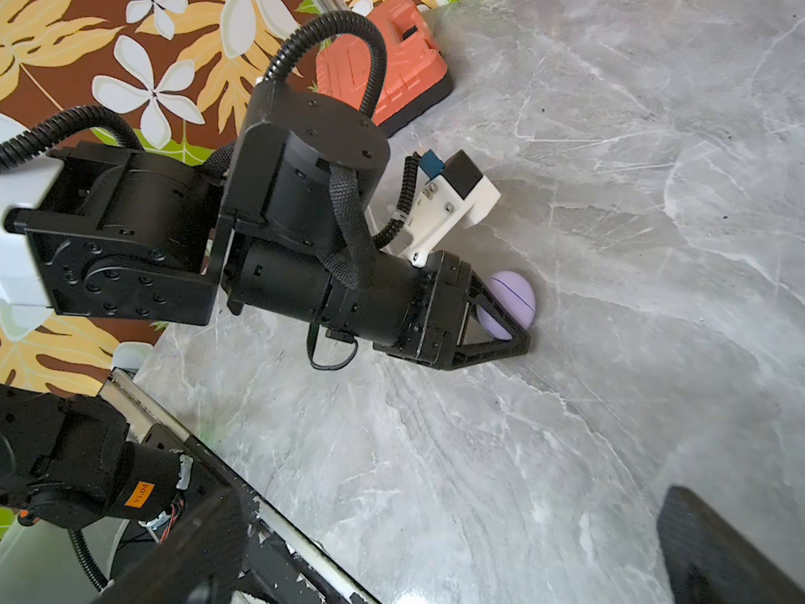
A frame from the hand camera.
end effector tip to the lavender round charging case seen at (x=507, y=300) distance: 24.9 cm
